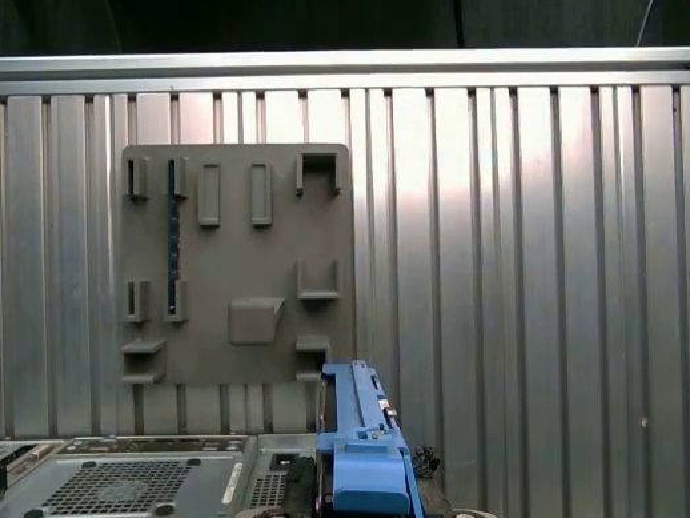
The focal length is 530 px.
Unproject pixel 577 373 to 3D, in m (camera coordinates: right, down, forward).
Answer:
(0.219, 0.108, 0.500)

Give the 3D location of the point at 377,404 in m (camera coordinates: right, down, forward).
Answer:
(0.012, 0.052, 0.189)

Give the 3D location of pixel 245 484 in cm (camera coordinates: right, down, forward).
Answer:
(-7.0, 16.0, 36.9)

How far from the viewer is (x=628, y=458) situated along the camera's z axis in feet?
1.650

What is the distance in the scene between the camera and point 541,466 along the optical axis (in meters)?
0.498

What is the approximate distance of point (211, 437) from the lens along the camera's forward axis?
46.7 cm

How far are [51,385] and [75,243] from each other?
133 mm

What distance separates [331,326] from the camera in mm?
480

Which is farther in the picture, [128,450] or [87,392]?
[87,392]

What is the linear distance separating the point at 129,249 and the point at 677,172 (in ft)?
1.712

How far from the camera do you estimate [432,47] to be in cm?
130.2

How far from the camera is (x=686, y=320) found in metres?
0.508

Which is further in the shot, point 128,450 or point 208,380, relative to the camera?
point 208,380

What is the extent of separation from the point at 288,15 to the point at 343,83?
930 millimetres

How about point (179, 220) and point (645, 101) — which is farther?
point (645, 101)

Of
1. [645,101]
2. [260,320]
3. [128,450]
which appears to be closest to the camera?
[260,320]

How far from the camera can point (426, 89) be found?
50.0 centimetres

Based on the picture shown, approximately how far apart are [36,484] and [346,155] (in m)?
0.358

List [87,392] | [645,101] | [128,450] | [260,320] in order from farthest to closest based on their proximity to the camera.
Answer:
1. [645,101]
2. [87,392]
3. [128,450]
4. [260,320]

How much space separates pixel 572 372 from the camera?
50.0 centimetres

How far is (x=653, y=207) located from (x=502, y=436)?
260mm

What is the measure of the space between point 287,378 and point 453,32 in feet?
3.645

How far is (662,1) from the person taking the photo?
52.90 inches
